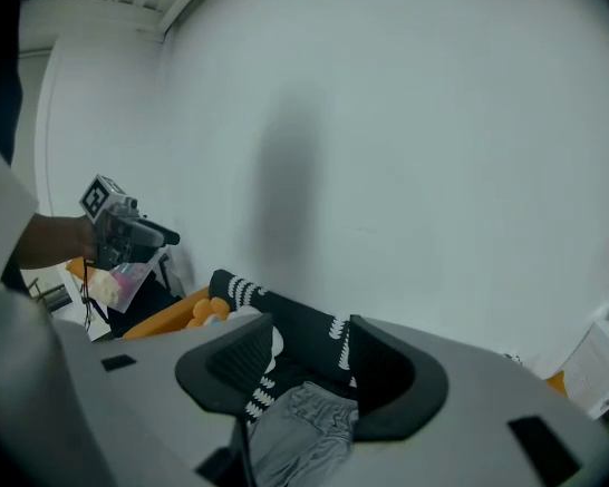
Roughly how much farther back than the point at (402, 106) is the point at (373, 260)?
1: 182 mm
2: 369 mm

1

Roughly how much farther back than the point at (359, 97) is the point at (274, 269)?
1: 719 mm
2: 107 mm
3: 381 mm
4: 202 mm

3

Roughly how much farther back than the point at (441, 298) is the point at (250, 215)?
1: 470 mm
2: 306 mm

2

What's the z-distance of the point at (290, 299) from the camera?
1: 418 mm
2: 127 mm
3: 758 mm
4: 231 mm

3

What is the distance between the point at (359, 97) and the point at (373, 260), measured point to point?
1: 349 mm
2: 494 mm

2

